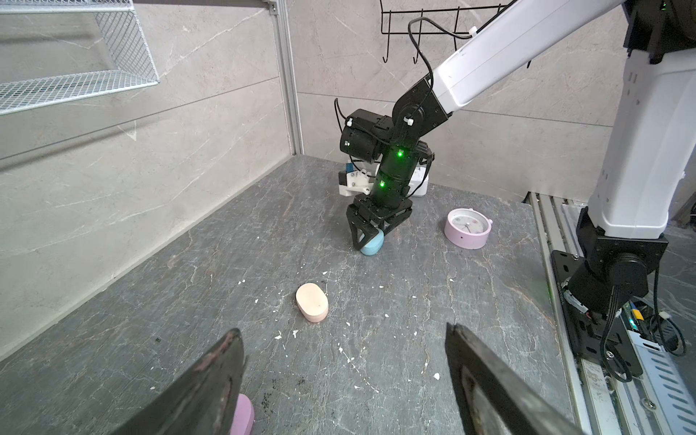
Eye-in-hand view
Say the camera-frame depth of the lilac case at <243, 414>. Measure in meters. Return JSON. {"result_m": 0.274}
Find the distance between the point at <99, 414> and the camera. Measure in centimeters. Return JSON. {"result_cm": 29.2}
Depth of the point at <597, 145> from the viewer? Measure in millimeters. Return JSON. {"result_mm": 548}
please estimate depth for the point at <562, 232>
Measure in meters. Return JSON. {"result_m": 0.528}
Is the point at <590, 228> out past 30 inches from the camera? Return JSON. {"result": false}
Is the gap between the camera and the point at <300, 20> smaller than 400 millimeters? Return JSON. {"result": false}
